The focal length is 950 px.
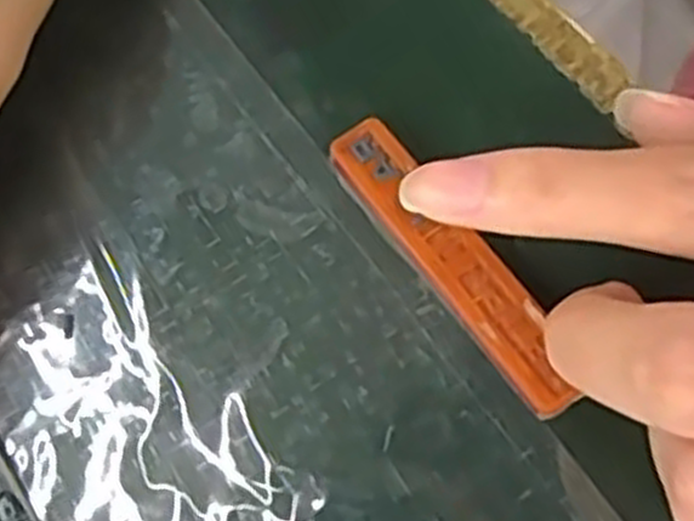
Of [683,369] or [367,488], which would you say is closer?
[683,369]

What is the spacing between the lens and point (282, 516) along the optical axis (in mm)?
169

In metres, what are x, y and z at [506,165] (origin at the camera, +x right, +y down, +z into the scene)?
(0.026, -0.016, 0.161)

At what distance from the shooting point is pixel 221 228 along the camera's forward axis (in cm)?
19.2

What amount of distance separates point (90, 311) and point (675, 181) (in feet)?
0.357

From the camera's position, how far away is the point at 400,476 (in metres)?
0.171

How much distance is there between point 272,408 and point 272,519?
0.020 m

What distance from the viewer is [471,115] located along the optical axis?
0.201m

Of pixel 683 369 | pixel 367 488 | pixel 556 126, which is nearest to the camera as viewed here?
pixel 683 369

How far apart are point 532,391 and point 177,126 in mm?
91

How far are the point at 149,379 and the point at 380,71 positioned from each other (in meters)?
0.082

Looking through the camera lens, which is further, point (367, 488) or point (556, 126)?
point (556, 126)

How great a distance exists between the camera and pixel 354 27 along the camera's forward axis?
0.691 feet

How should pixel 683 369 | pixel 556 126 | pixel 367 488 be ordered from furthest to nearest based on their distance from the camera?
1. pixel 556 126
2. pixel 367 488
3. pixel 683 369

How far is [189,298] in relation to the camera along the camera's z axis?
0.186 metres

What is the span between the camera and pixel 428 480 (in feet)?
0.561

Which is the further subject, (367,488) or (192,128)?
(192,128)

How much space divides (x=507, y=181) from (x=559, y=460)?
51mm

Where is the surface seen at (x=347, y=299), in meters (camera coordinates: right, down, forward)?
(0.000, 0.007, 0.185)

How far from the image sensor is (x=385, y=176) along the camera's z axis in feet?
0.620

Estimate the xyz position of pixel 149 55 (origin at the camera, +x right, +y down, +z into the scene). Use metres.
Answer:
(-0.044, -0.046, 0.209)

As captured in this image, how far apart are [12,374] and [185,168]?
54 millimetres

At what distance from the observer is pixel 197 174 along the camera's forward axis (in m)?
0.196
